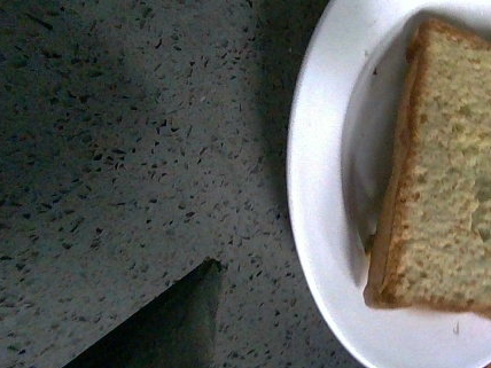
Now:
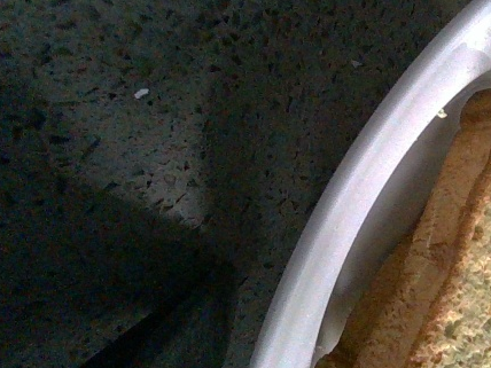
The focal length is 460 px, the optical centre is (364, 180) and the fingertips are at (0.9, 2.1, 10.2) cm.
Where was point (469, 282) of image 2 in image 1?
[426, 147]
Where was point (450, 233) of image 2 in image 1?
[405, 123]
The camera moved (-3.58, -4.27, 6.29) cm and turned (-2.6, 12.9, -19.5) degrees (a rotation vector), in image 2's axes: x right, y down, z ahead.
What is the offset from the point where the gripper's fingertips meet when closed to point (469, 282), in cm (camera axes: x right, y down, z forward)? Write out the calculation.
In image 1: (426, 147)
Lens distortion: small
Without the rotation = (426, 147) rotated by (2.6, -12.9, 19.5) degrees = (335, 132)
Shift in y = 132 − 282 = -150 px
Pixels from centre = 132 − 180 = -48 px
Depth = (focal length × move down − pixels from centre × move ahead) ÷ shift = (460 × (-4.27) − (-48) × 6.29) ÷ (-150) = (-1964.2 − (-301.92)) ÷ (-150) = -1662.28 ÷ (-150) = 11.1 cm
Right of the camera = (x − centre x) × depth ÷ focal length = (469 − 364) × 11.1 ÷ 460 = 2.5 cm
Down from the camera = (y − centre y) × depth ÷ focal length = (282 − 180) × 11.1 ÷ 460 = 2.5 cm
Offset = (right, down, depth) − fingertips = (2.5, 2.5, 11.1) − (0.9, 2.1, 10.2) = (1.6, 0.4, 0.9) cm
Between the fingers? maybe
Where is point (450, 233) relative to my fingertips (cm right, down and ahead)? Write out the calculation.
In image 1: (405, 123)
Lens distortion: small
Without the rotation = (405, 123) rotated by (2.6, -12.9, 19.5) degrees = (323, 101)
Shift in y = 101 − 233 = -132 px
Pixels from centre = 101 − 180 = -79 px
Depth = (focal length × move down − pixels from centre × move ahead) ÷ shift = (460 × (-4.27) − (-79) × 6.29) ÷ (-132) = (-1964.2 − (-496.91)) ÷ (-132) = -1467.29 ÷ (-132) = 11.1 cm
Right of the camera = (x − centre x) × depth ÷ focal length = (450 − 364) × 11.1 ÷ 460 = 2.1 cm
Down from the camera = (y − centre y) × depth ÷ focal length = (233 − 180) × 11.1 ÷ 460 = 1.3 cm
Offset = (right, down, depth) − fingertips = (2.1, 1.3, 11.1) − (0.9, 2.1, 10.2) = (1.2, -0.8, 0.9) cm
Between the fingers? maybe
